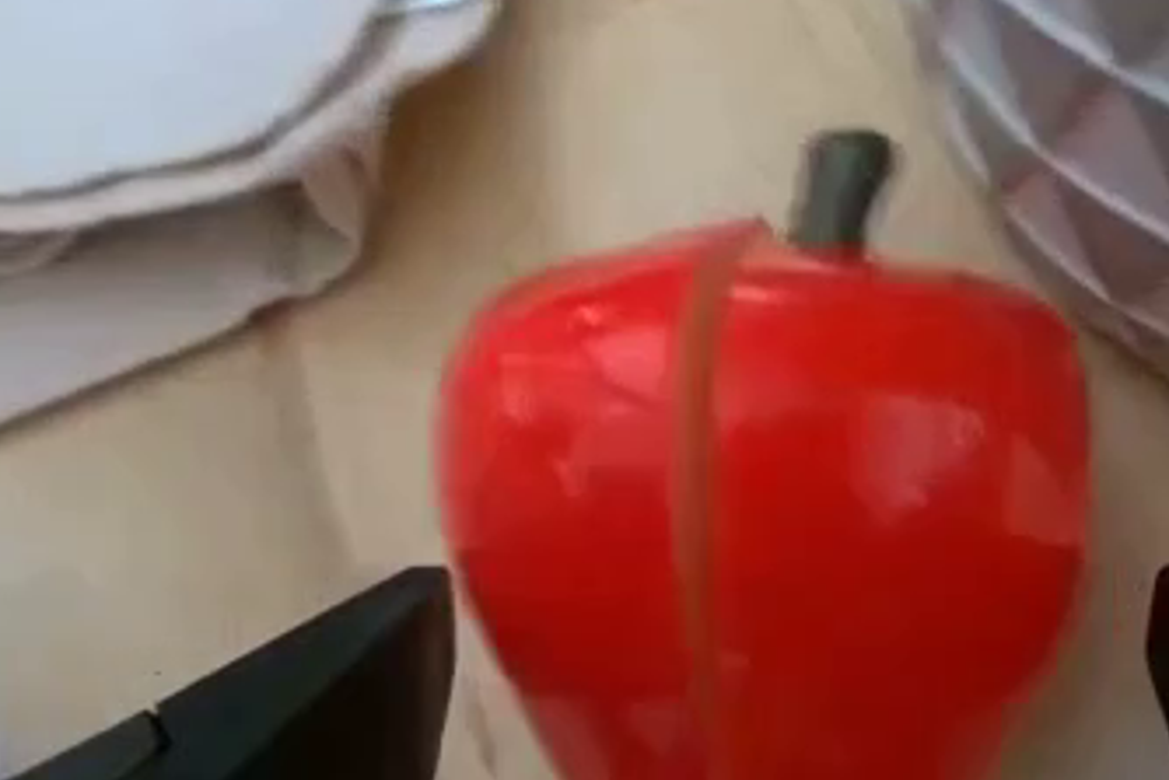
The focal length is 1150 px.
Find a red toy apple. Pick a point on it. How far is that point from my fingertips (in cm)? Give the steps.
Where the fingertips would meet: at (821, 618), depth: about 10.9 cm
Red toy apple: at (764, 421), depth: about 8.1 cm
Ahead = object depth - fingertip depth = 8.1 - 10.9 = -2.8 cm
Right of the fingertips: about -0.7 cm
Down from the fingertips: about -1.9 cm
Total distance = sqrt(ahead^2 + right^2 + down^2) = sqrt((-2.8)^2 + (-0.7)^2 + (-1.9)^2) = 3.5 cm
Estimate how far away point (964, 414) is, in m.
0.084
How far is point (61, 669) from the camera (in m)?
0.153
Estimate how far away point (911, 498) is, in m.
0.082
